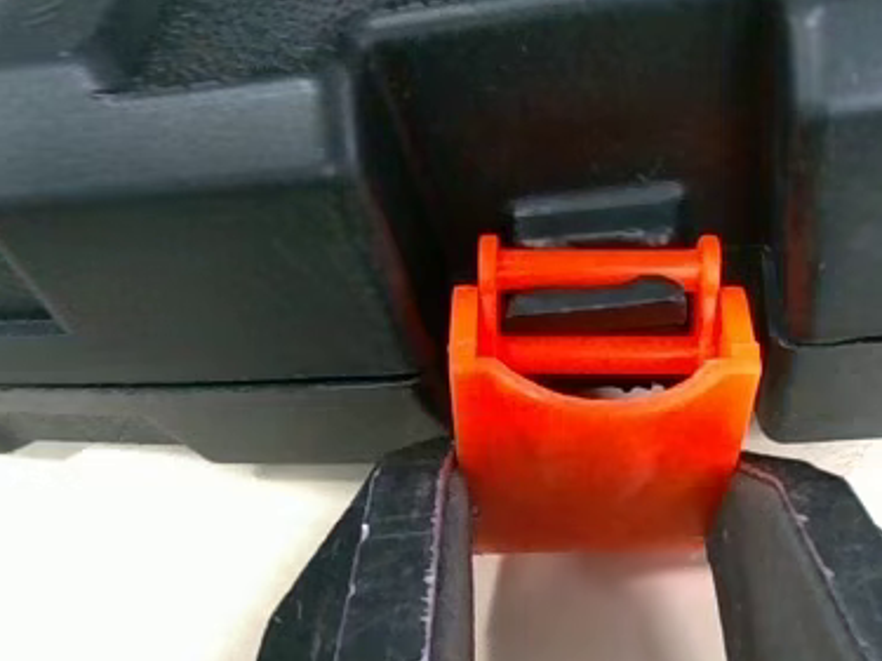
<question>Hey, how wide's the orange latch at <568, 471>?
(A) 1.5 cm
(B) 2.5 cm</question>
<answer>(B) 2.5 cm</answer>
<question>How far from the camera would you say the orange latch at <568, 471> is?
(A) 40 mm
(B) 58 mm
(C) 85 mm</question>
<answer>(C) 85 mm</answer>
